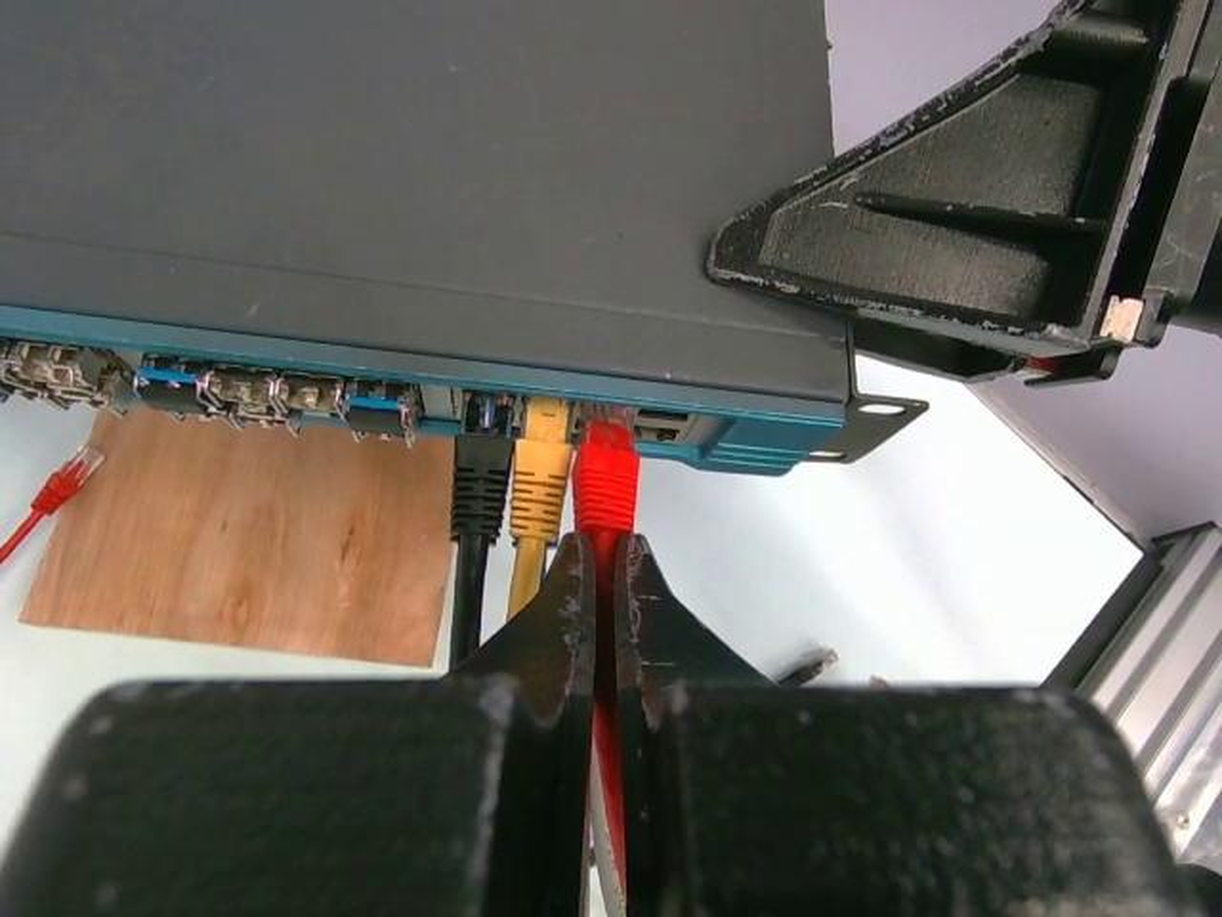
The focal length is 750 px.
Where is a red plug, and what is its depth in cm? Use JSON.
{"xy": [79, 469], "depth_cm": 42.0}
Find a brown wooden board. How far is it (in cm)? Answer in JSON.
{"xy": [214, 533], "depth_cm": 42.7}
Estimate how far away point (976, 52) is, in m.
0.45
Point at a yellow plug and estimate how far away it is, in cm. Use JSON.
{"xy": [545, 453], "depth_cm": 17.1}
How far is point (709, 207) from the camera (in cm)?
18.3
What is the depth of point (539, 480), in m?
0.17
